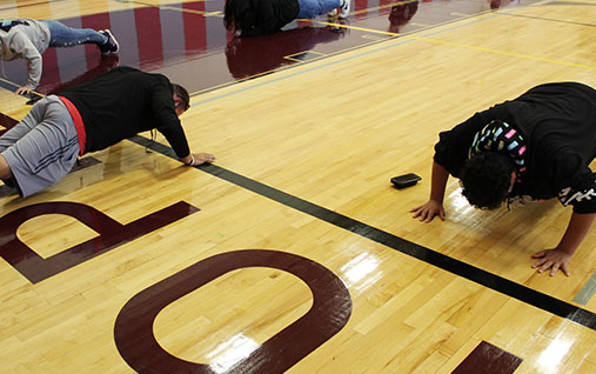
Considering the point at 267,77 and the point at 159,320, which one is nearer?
the point at 159,320

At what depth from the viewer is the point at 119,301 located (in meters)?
2.61

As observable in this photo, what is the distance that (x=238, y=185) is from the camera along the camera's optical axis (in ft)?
12.0

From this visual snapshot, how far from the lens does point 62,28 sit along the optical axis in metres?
5.97

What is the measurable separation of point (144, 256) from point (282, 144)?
157 cm

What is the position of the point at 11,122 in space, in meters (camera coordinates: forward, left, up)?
(4.65, 2.25, 0.50)

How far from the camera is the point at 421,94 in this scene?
5.22m

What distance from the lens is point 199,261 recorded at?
9.49 feet

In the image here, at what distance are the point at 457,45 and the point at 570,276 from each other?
458 cm

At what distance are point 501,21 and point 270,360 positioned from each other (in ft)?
23.2

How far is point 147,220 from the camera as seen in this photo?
3259 mm

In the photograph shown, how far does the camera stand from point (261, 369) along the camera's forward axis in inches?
88.3

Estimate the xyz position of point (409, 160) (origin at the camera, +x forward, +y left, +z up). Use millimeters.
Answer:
(3966, -734, 173)

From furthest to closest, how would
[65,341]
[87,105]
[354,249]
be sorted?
[87,105], [354,249], [65,341]

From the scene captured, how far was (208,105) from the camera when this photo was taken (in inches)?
196

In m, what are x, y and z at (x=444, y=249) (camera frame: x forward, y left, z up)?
(3.02, -0.74, -0.32)

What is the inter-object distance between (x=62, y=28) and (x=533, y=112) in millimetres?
4867

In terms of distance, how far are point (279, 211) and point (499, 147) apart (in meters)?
1.27

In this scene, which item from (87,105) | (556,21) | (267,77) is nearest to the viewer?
(87,105)

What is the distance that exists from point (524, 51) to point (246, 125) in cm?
365

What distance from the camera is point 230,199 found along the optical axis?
348 centimetres

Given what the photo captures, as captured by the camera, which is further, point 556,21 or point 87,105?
point 556,21

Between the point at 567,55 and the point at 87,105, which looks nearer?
the point at 87,105
